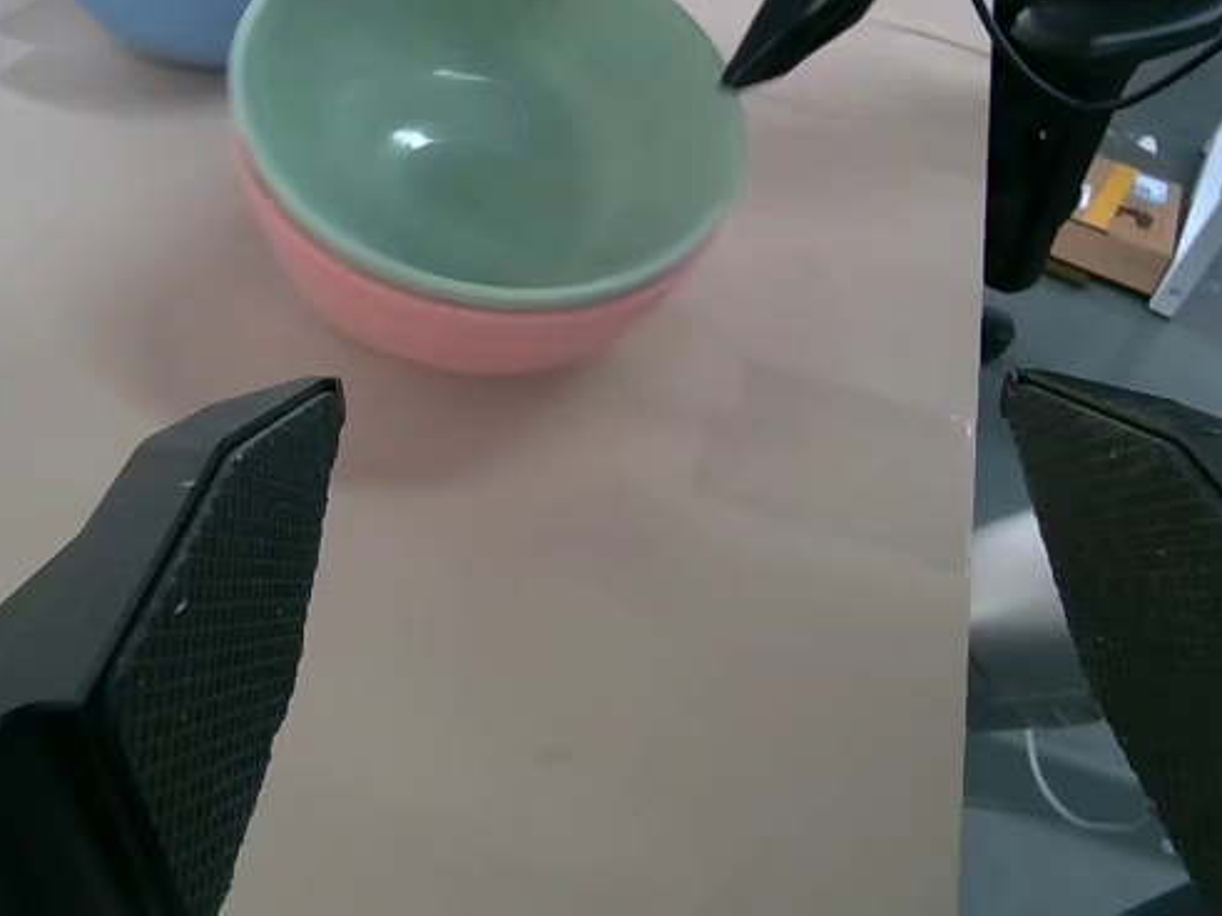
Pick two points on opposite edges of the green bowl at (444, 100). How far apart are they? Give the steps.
Actual size ≈ 13.2 cm
Edge pixels: (238, 32), (733, 197)
Apparent size = √((733 - 238)² + (197 - 32)²) = 522 px
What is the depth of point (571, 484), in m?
0.253
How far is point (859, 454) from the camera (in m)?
0.274
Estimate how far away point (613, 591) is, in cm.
23.2
